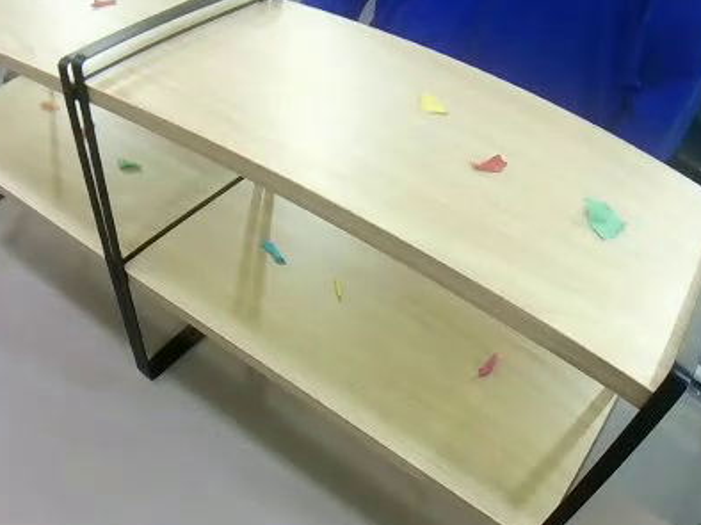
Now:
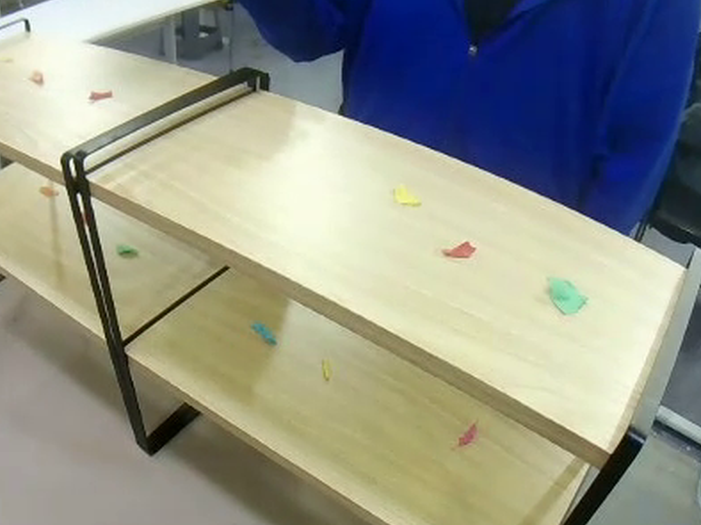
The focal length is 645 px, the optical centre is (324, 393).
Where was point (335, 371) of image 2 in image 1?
[348, 293]
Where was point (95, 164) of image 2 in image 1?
[95, 69]
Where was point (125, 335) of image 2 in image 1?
[126, 253]
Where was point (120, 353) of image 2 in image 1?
[120, 272]
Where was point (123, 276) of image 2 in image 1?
[124, 191]
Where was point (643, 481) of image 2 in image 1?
hidden
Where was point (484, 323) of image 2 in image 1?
[517, 242]
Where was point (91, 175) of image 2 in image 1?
[90, 80]
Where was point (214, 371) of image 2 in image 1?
[219, 290]
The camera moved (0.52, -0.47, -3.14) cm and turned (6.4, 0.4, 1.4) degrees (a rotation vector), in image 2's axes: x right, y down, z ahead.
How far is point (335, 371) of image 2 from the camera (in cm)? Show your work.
Match in image 1: (348, 293)
Lens distortion: small
Corrected for the turn = (348, 293) rotated by (-6.4, -0.4, -1.4) degrees = (342, 365)
Disparity in x = 342 - 335 = 7 px, too small to triangulate
Depth ≈ 56.7 cm
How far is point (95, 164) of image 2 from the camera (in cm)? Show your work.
Match in image 1: (95, 69)
Lens distortion: too large to triangulate
Depth ≈ 43.3 cm
